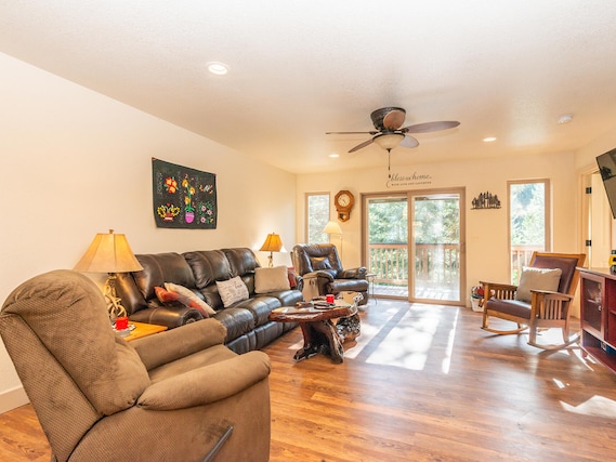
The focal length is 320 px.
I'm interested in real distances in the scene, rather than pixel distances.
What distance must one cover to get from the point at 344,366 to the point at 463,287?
331cm

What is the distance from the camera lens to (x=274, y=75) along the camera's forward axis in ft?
8.07

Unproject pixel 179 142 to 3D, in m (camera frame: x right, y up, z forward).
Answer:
(-1.46, 1.01, 3.70)

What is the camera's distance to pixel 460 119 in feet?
11.1

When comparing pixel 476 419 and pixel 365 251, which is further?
pixel 365 251

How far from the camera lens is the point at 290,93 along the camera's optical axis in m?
2.78

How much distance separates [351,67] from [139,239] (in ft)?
8.22

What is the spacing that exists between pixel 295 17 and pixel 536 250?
503 cm

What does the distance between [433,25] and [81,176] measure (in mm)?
2836

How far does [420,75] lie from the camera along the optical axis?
8.02ft

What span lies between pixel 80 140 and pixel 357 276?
12.9 feet

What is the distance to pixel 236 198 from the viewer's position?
4.69 meters

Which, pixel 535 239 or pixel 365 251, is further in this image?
pixel 365 251

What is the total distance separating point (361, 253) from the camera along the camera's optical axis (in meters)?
6.02

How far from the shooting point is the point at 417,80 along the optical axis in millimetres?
2531

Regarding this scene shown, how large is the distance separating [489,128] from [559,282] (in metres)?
1.87

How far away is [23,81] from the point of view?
7.74 feet

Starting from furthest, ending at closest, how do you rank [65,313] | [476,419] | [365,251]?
[365,251] → [476,419] → [65,313]

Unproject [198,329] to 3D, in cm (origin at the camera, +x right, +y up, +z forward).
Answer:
(-68, -61, 203)

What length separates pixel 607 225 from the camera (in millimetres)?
4079

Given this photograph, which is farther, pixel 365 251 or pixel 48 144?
pixel 365 251

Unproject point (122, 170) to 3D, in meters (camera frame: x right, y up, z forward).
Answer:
(-1.73, 0.57, 3.07)

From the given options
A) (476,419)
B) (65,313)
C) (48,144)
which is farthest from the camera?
(48,144)
